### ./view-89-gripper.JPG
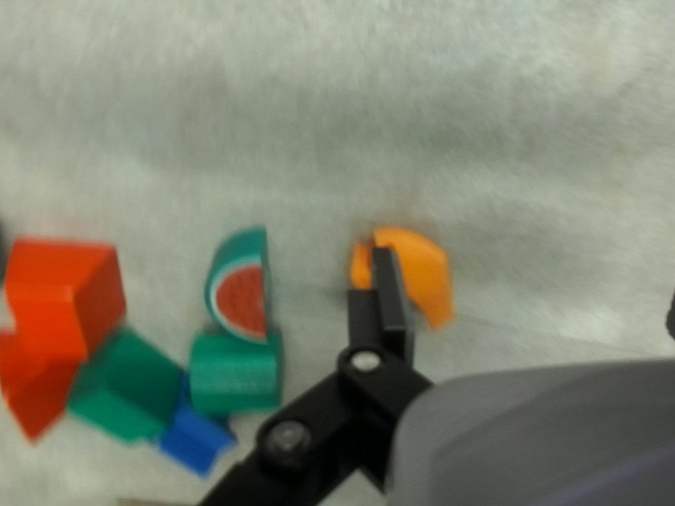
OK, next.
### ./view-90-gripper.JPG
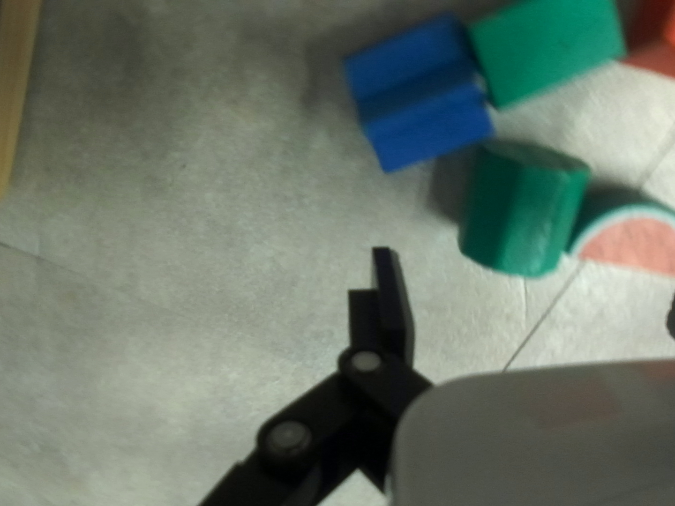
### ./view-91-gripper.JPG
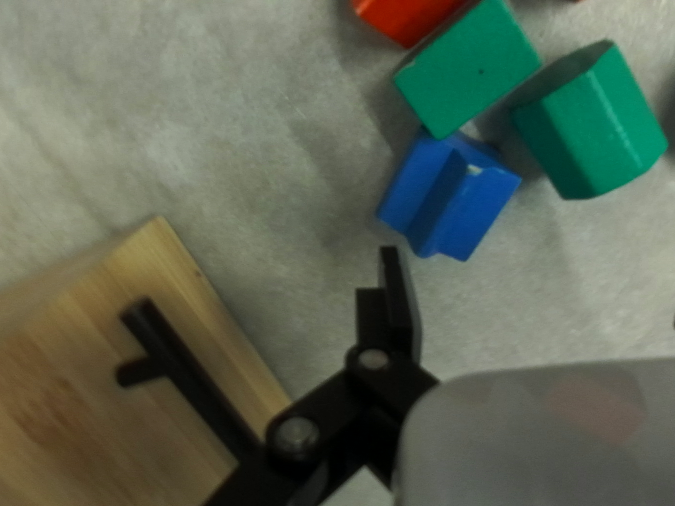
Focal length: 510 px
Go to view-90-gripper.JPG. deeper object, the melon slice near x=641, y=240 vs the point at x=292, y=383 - The point at x=292, y=383.
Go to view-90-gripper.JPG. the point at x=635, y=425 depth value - 70 mm.
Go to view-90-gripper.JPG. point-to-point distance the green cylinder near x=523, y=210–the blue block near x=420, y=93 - 53 mm.
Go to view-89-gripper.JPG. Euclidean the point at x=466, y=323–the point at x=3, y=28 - 236 mm.
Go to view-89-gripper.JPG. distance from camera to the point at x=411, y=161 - 208 mm.
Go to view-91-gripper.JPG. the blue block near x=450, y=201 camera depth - 178 mm.
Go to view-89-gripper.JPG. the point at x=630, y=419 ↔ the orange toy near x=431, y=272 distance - 142 mm.
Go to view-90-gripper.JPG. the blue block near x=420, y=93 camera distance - 160 mm.
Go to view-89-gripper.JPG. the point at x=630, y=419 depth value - 71 mm.
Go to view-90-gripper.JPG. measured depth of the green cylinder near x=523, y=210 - 172 mm.
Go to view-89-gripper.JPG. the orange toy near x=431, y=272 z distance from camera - 212 mm.
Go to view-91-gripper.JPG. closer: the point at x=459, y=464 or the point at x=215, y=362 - The point at x=459, y=464.
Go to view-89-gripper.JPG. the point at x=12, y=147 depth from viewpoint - 203 mm.
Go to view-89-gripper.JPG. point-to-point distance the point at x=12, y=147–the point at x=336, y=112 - 127 mm.
